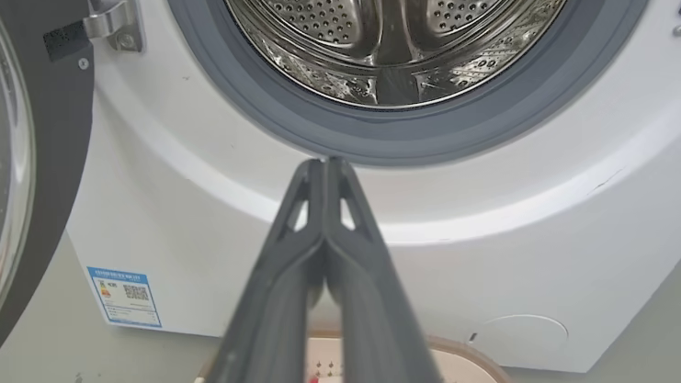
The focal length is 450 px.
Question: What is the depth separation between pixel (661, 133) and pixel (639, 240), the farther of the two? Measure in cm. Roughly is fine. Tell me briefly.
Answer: Around 7 centimeters deeper.

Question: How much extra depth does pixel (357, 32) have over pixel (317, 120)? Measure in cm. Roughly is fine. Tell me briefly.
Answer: Depth difference is 31 centimeters.

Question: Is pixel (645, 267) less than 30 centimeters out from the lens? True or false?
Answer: false

